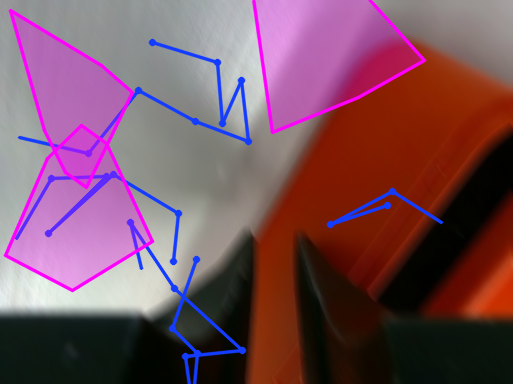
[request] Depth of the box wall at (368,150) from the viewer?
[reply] The box wall at (368,150) sits 13.2cm from the camera.
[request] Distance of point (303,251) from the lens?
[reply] Along the camera's viewing axis, point (303,251) is 12.4cm out.
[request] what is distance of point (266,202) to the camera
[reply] The distance between the lens and point (266,202) is 16.6cm.
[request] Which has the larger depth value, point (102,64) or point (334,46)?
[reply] Between point (102,64) and point (334,46), the more distant from the lens is point (334,46).
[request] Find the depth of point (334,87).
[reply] From the lens, point (334,87) is about 14.7cm away.
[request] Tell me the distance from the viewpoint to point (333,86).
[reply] Point (333,86) appears at a camera distance of 14.7cm.
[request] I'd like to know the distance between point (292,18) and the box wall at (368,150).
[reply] The straight-line distance between point (292,18) and the box wall at (368,150) is 4.7cm.
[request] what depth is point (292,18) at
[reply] The range from the camera to point (292,18) is 12.8cm.
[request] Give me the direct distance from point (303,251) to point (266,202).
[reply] The estimated distance from point (266,202) to point (303,251) is 4.5cm.
